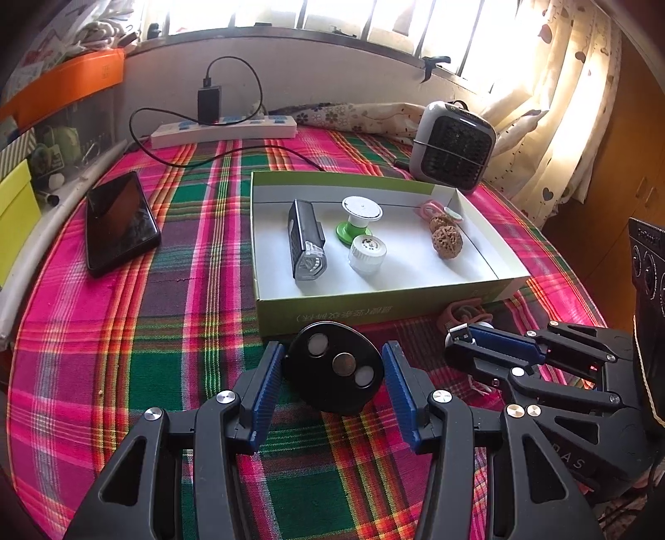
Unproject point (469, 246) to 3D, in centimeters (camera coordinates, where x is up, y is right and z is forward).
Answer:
(4.1, 15.5, 25.9)

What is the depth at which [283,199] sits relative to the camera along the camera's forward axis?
24.0 cm

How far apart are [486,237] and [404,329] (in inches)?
6.45

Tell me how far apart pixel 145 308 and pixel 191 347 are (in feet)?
0.160

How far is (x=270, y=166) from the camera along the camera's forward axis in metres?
0.294

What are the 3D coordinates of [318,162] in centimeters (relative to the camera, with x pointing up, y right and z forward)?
(16.7, -1.9, 32.8)

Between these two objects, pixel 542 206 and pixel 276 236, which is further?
pixel 542 206

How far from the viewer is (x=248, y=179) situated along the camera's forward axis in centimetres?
26.4

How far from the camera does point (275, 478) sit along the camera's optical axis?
9.8 cm

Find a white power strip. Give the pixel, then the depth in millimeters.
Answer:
[225,129], 337 millimeters

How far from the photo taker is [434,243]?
9.04 inches

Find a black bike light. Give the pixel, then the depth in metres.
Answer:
[306, 243], 0.166 metres

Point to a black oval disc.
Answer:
(333, 366)

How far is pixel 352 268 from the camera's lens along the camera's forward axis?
20.0 cm

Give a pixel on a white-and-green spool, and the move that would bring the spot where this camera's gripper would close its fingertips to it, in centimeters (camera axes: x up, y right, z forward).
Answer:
(358, 218), offset (8.6, 2.1, 7.2)

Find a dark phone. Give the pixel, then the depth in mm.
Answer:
[119,222], 173 mm

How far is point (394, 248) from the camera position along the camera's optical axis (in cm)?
22.7

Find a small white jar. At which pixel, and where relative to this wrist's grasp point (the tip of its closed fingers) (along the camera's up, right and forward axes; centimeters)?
[368, 254], offset (5.6, 2.7, 5.5)

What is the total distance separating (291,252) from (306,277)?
0.025 metres

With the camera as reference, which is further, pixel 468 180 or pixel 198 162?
pixel 468 180

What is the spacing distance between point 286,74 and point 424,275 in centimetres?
48.5

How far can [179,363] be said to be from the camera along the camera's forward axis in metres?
0.126

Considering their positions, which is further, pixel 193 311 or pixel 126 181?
pixel 126 181
